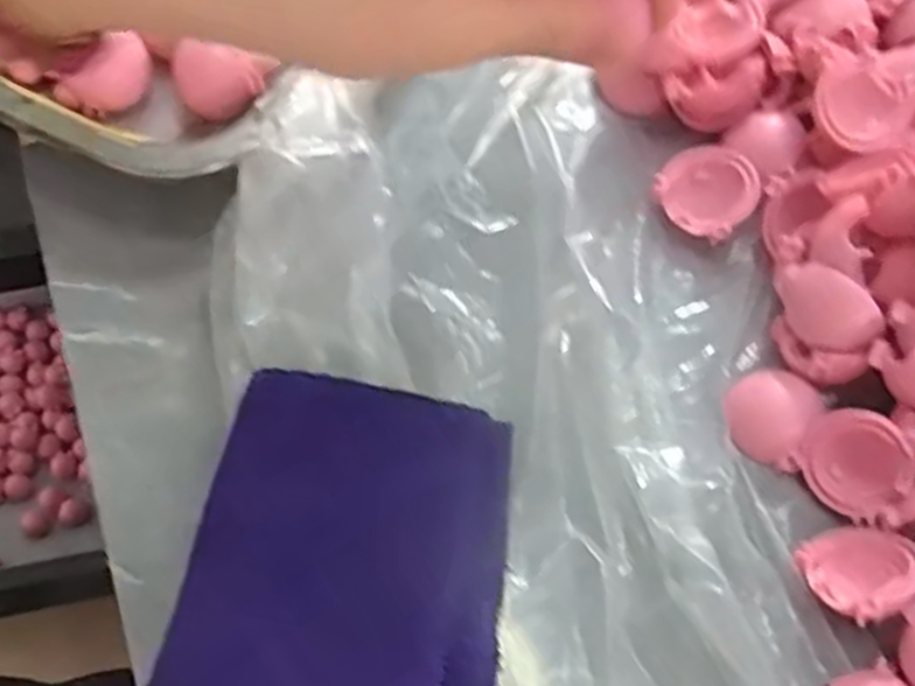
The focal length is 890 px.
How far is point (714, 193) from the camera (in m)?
0.288
